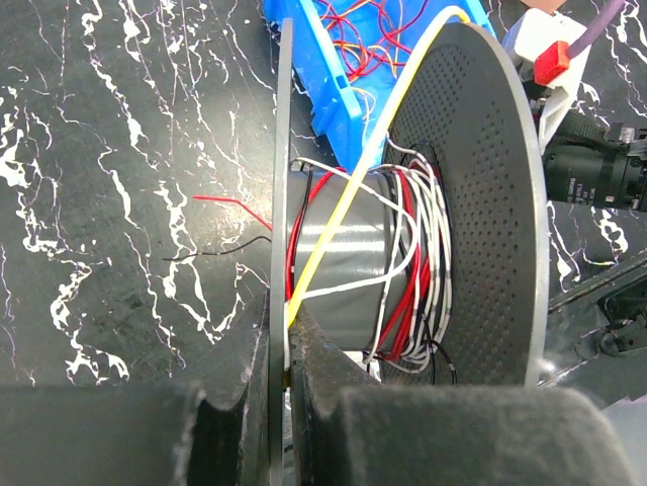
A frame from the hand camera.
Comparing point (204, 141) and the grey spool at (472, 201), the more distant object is point (204, 141).
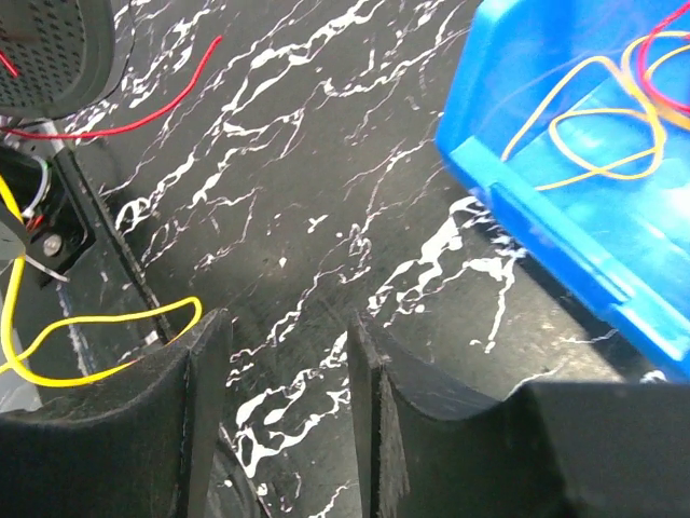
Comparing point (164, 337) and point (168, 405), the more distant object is point (164, 337).
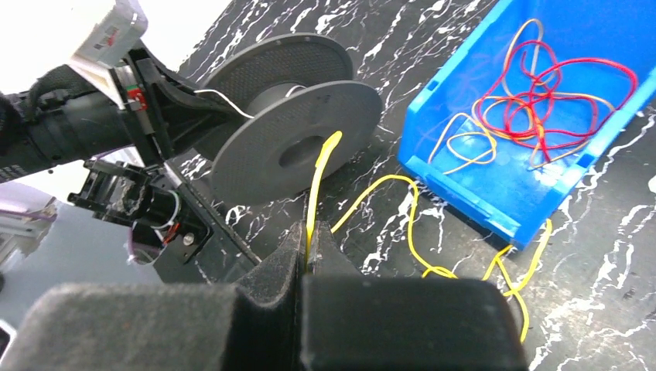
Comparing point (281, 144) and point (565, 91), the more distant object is point (565, 91).
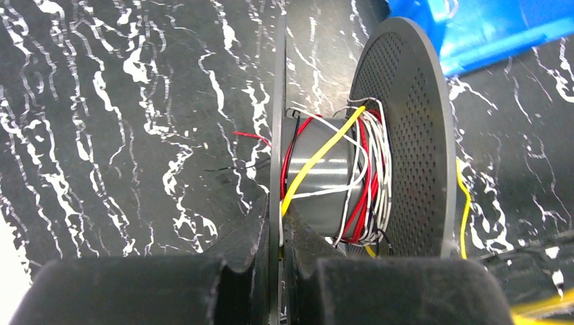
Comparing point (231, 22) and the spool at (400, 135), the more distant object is point (231, 22).
